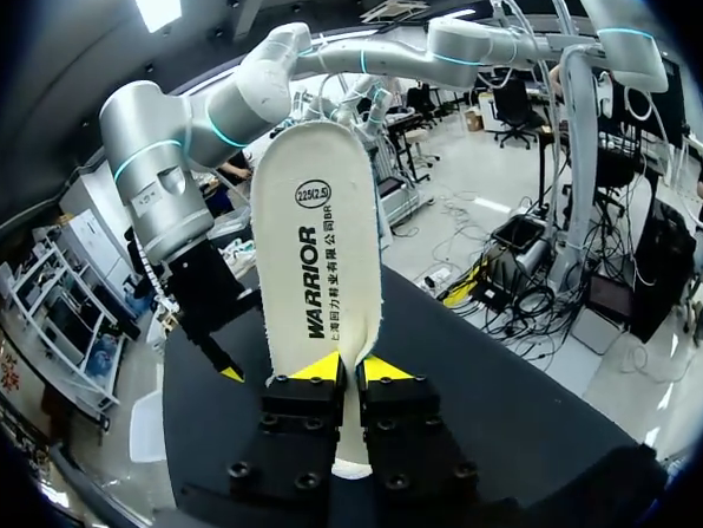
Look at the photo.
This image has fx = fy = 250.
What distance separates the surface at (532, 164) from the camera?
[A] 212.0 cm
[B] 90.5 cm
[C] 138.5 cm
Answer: A
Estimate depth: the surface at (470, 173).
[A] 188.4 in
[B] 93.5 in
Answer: B
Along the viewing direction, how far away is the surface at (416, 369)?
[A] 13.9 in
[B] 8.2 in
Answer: A
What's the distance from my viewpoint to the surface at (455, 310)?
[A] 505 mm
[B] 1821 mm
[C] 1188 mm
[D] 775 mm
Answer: C
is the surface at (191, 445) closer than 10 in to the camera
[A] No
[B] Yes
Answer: A
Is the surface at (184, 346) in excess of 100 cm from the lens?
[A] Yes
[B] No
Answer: B
